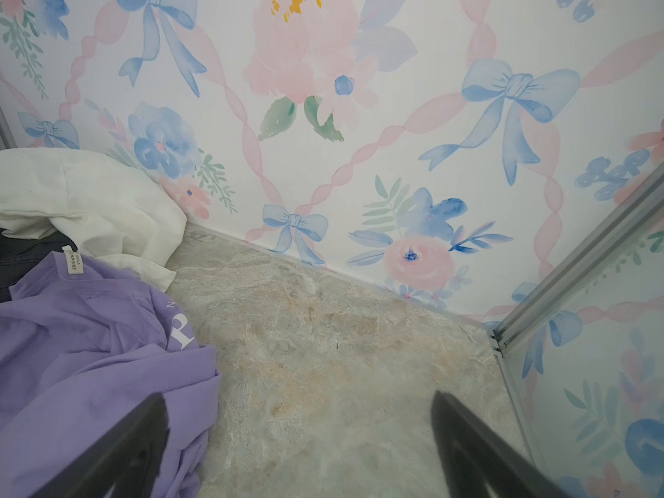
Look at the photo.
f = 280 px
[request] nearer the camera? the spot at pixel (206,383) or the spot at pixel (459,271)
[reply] The spot at pixel (206,383).
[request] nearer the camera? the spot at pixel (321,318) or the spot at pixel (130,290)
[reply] The spot at pixel (130,290).
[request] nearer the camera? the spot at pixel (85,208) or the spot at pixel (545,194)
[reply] The spot at pixel (85,208).
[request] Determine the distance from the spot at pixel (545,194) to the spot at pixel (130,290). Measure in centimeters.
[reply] 65.4 centimeters.
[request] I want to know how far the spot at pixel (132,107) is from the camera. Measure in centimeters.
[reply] 49.7 centimeters.
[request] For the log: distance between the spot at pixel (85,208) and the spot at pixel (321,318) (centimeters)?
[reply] 42.9 centimeters.
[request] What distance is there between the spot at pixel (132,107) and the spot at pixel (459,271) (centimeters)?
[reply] 71.7 centimeters.
